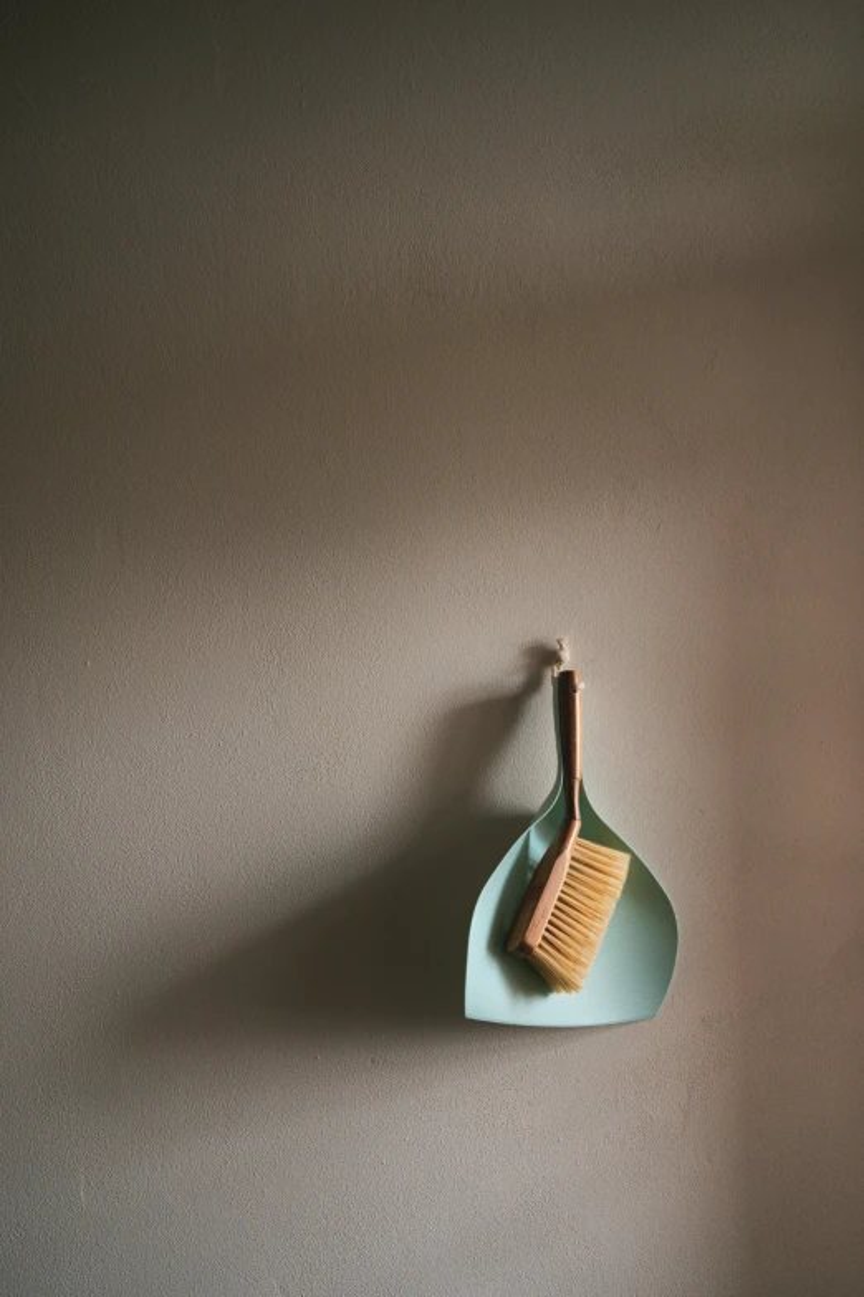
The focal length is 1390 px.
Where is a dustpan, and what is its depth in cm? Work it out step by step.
Pixel: (618, 955)
Opposite edges: (535, 1024), (555, 684)
Size in pixels = √((555 − 535)² + (1024 − 684)²) = 341 px
True size ≈ 32.3 cm
Distance from the camera = focal length × true size ÷ size in pixels = 1390 × 32.3 ÷ 341 = 131.7 cm
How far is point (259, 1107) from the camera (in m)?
1.312
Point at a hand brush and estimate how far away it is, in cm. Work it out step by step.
Pixel: (570, 877)
Opposite edges: (563, 990), (576, 675)
Size in pixels = √((576 − 563)² + (990 − 675)²) = 315 px
True size ≈ 29.3 cm
Distance from the camera = focal length × true size ÷ size in pixels = 1390 × 29.3 ÷ 315 = 129.3 cm
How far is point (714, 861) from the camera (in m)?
1.365
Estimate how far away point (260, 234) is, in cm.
135.6
